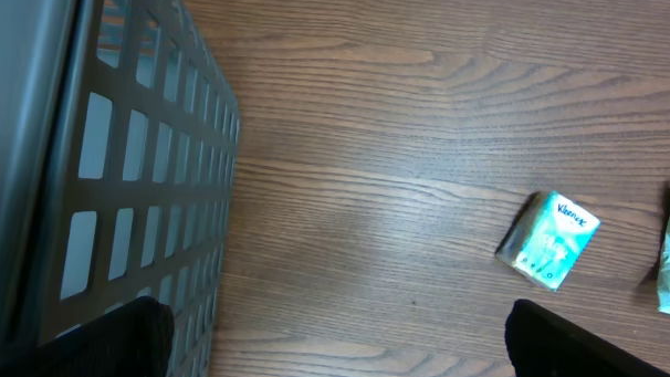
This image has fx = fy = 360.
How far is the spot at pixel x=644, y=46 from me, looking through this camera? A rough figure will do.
Approx. 335 millimetres

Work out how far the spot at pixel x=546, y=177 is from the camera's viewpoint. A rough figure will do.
Approx. 335 millimetres

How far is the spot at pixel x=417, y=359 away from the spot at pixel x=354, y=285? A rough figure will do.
Approx. 91 millimetres

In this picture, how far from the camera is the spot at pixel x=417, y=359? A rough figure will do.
Approx. 336 millimetres

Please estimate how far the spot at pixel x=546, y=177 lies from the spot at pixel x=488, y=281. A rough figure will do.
Approx. 112 millimetres

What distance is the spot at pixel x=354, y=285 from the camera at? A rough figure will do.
Approx. 339 millimetres

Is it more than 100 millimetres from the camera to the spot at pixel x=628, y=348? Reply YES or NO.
YES

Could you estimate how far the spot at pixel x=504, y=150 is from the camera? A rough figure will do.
Approx. 337 millimetres

